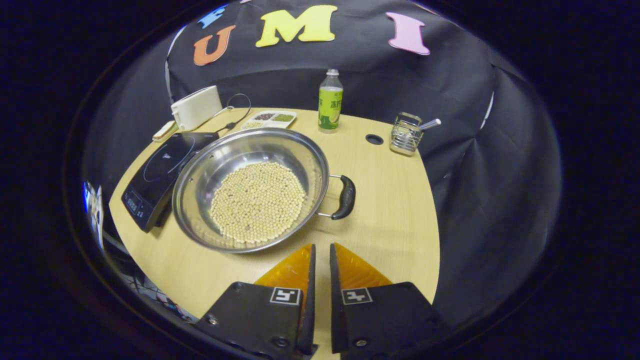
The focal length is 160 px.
pixel x=302, y=186 range from camera ... 0.30 m
distance from camera to pixel x=285, y=225 ... 0.24 m
depth order pixel x=396, y=141 vs pixel x=292, y=184 - farther ... pixel x=396, y=141
lens-to-pixel x=266, y=186 distance ... 0.30 m
